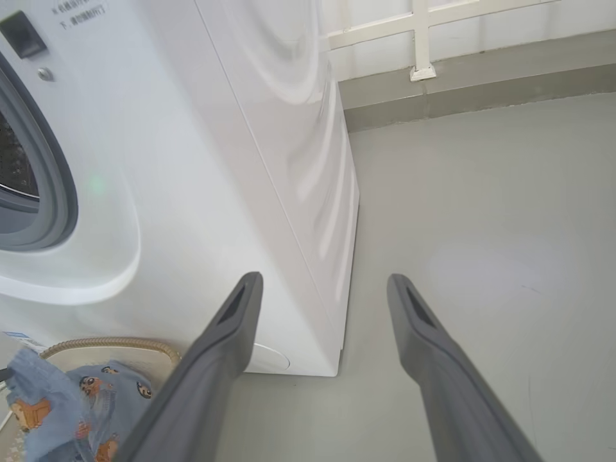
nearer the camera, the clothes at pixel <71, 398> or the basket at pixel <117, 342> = the clothes
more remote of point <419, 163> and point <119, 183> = point <419, 163>
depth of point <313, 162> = 370mm
